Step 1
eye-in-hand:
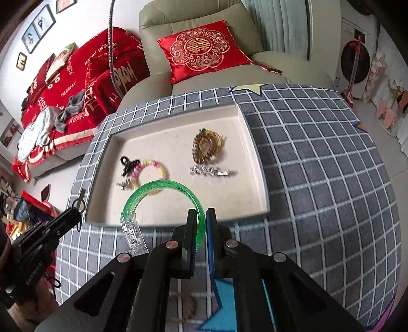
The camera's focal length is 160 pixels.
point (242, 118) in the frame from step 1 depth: 0.254 m.
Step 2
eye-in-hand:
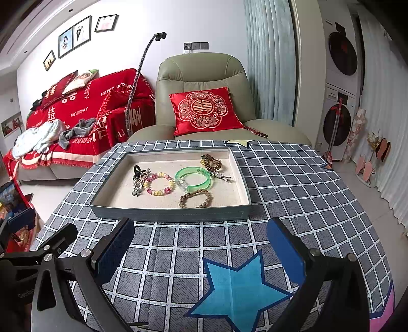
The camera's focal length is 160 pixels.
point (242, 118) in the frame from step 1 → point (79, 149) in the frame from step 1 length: 1.338 m.
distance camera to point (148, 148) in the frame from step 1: 0.303 m.
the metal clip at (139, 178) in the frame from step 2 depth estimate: 0.335 m.
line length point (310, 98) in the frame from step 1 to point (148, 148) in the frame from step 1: 0.401 m.
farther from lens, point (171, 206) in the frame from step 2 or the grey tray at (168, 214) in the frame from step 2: Point (171, 206) in the frame from step 2.
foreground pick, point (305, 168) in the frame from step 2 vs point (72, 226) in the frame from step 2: Point (72, 226) in the frame from step 2.
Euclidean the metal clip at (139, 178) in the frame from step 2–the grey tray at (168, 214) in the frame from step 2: 0.140 m.
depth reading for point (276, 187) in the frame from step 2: 0.314 m.
